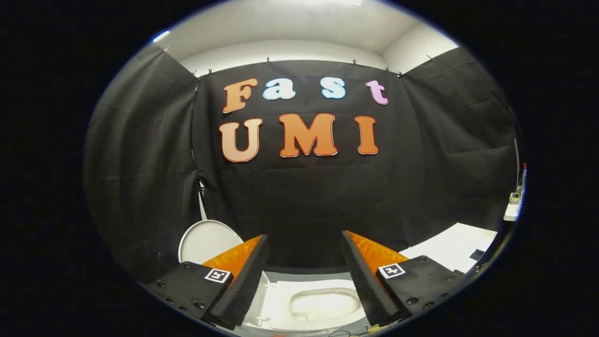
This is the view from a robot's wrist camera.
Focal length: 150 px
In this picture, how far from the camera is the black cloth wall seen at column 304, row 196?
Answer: Around 1.016 m
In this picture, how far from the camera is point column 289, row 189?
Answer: Around 1.008 m
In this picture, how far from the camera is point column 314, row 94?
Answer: Around 0.940 m
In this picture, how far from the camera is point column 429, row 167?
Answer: Around 1.023 m
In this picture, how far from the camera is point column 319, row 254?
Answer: Around 1.082 m
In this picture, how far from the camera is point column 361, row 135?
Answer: Around 0.986 m
